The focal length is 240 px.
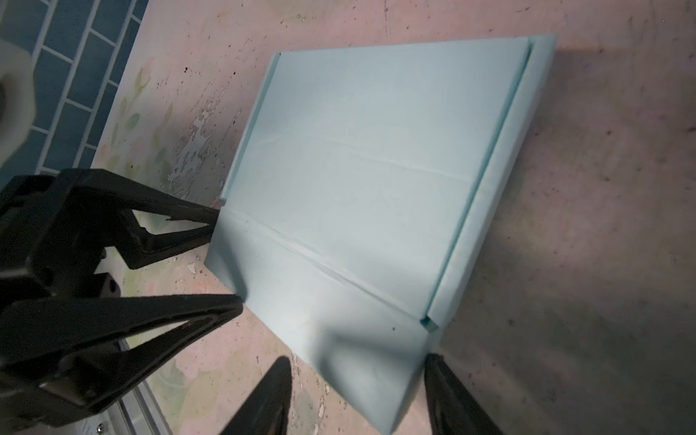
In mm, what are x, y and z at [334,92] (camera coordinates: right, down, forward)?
(-10, -67, 131)

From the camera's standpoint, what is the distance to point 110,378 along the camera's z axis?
11.8 cm

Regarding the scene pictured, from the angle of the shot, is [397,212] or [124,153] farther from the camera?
[124,153]

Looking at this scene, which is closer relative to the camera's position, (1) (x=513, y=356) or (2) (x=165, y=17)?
(1) (x=513, y=356)

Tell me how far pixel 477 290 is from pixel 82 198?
21.5 cm

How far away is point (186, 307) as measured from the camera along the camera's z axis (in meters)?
0.12

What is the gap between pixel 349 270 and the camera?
0.11 metres

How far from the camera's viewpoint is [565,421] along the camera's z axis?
99 mm

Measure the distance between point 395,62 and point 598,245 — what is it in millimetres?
115

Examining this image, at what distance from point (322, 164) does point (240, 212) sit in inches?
2.55

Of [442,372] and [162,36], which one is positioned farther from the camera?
[162,36]

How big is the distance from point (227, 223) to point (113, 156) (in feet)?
1.35

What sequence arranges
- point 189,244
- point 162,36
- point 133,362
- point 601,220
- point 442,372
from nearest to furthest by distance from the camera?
point 442,372, point 601,220, point 133,362, point 189,244, point 162,36

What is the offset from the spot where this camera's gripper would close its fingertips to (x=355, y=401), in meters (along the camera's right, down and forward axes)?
(0.002, 0.013, 0.002)

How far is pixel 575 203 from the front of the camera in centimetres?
10.8

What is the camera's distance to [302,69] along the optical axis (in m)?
0.15

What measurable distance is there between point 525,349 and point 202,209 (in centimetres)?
19.5

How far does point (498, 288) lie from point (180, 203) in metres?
0.19

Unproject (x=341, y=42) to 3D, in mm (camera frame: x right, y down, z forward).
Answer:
(-9, -136, 192)

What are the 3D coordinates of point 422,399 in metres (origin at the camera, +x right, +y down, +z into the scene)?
(0.035, 0.082, 0.125)

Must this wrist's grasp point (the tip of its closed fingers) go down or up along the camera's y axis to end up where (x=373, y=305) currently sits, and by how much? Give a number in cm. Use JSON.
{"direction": "up", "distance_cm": 2.2}

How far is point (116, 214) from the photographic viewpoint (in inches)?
5.75

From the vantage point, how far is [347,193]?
0.11 meters

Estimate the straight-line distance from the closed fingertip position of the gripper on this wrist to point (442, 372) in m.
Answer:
0.03

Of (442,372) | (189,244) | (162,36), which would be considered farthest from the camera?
(162,36)

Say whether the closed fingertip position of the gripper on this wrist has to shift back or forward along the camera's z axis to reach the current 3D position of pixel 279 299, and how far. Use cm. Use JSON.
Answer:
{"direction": "forward", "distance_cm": 3.0}

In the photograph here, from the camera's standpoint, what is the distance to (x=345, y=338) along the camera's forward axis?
101mm
